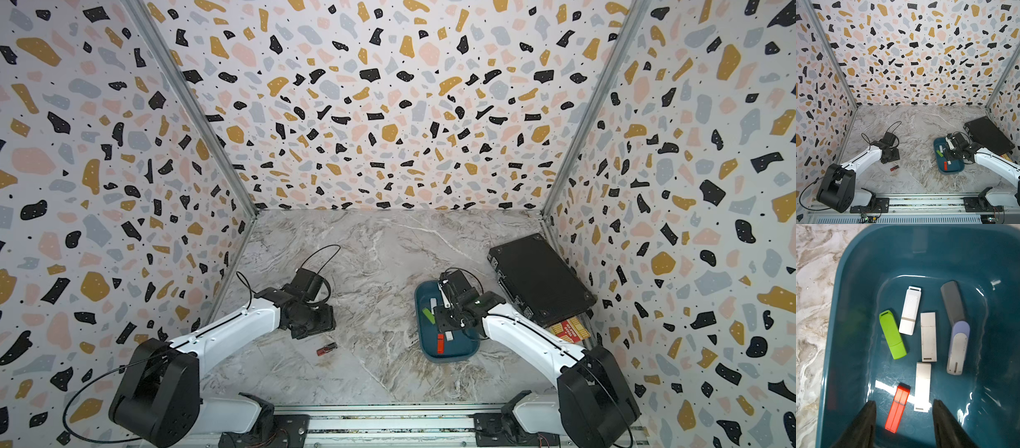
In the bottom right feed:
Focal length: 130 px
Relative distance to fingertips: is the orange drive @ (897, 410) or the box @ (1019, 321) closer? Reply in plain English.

If you compare the orange drive @ (897, 410) and the box @ (1019, 321), the one nearest the gripper jaws is the orange drive.

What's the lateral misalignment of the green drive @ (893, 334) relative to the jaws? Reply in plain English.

For the fingers to line up with the green drive @ (893, 334), the hand should shift 16 mm to the left.

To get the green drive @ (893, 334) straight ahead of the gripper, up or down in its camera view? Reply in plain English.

For the jaws to point directly at the green drive @ (893, 334), the camera frame direction is up.

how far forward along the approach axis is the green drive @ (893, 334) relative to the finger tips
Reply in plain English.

The axial distance from the jaws to the green drive @ (893, 334) is 78 mm.

